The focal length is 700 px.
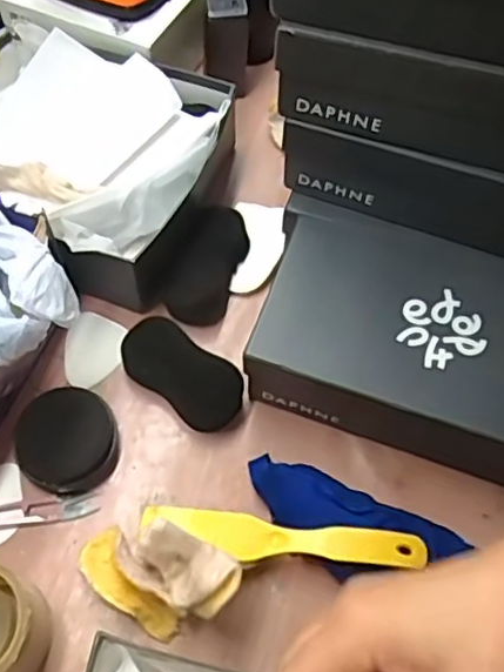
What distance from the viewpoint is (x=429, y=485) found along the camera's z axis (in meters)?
0.647

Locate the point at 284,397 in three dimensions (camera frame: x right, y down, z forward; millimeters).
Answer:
(28, 54, 647)

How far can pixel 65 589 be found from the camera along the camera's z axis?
596 mm

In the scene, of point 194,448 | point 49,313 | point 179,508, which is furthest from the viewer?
point 194,448

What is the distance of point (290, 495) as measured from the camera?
1.987 feet

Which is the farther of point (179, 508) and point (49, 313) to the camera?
point (179, 508)

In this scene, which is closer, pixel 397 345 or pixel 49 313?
pixel 49 313

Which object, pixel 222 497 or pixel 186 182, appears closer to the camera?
pixel 222 497

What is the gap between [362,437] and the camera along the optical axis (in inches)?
26.16

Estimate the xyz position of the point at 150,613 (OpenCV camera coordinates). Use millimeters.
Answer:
(-83, 221, 580)

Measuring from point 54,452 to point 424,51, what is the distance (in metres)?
0.453

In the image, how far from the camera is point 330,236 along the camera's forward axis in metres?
0.654

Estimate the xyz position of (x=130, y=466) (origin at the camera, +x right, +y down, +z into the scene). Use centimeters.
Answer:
(-11.3, 11.9, 65.0)

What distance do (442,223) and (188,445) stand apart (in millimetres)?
306

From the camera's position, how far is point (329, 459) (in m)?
0.653

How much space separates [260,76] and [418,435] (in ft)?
1.539

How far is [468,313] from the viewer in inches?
24.16

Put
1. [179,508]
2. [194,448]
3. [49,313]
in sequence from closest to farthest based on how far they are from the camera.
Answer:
1. [49,313]
2. [179,508]
3. [194,448]

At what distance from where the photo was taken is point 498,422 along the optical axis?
1.881 ft

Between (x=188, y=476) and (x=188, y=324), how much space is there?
0.154m

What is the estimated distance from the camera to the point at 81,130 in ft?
2.612

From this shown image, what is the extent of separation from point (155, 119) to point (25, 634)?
529 mm

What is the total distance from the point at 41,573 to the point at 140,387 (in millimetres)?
188
